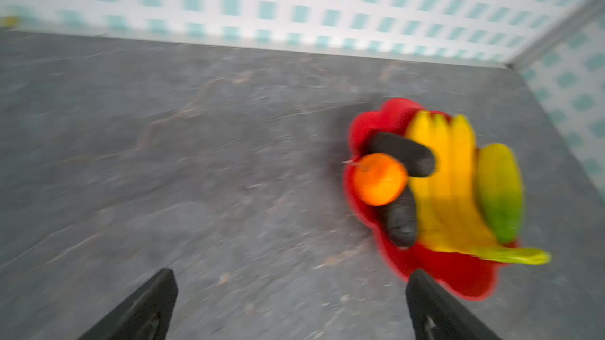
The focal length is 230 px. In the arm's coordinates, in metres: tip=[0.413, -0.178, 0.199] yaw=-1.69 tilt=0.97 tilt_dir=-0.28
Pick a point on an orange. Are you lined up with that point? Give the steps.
Orange: at (380, 173)
Spot straight below the gripper: (248, 285)
Error right in the picture ~ 0.142 m
Error up in the picture ~ 0.108 m
Picture right, in the arm's axes = (cos(yaw), sin(yaw)) = (cos(-1.69), sin(-1.69)) = (-0.119, -0.993)
Picture up, in the arm's axes = (-sin(yaw), cos(yaw)) = (0.993, -0.119)
Move = error right * picture right + error up * picture up = 0.142 * (-0.119, -0.993) + 0.108 * (0.993, -0.119) = (0.090, -0.154) m
Target = tip + move = (0.413, -0.178) + (0.090, -0.154) = (0.503, -0.332) m
Distance to move = sqrt(0.090**2 + (-0.154)**2) = 0.178 m
Lined up (within 0.02 m)? 0.178 >= 0.02, so no
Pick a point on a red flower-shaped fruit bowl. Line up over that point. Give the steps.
Red flower-shaped fruit bowl: at (468, 274)
Spot straight below the gripper: (248, 285)
Error right in the picture ~ 0.256 m
Error up in the picture ~ 0.007 m
Picture right, in the arm's axes = (cos(yaw), sin(yaw)) = (cos(-1.69), sin(-1.69)) = (-0.119, -0.993)
Picture up, in the arm's axes = (-sin(yaw), cos(yaw)) = (0.993, -0.119)
Move = error right * picture right + error up * picture up = 0.256 * (-0.119, -0.993) + 0.007 * (0.993, -0.119) = (-0.024, -0.255) m
Target = tip + move = (0.413, -0.178) + (-0.024, -0.255) = (0.389, -0.433) m
Distance to move = sqrt((-0.024)**2 + (-0.255)**2) = 0.256 m
Lined up already (within 0.02 m)? 0.256 >= 0.02, so no
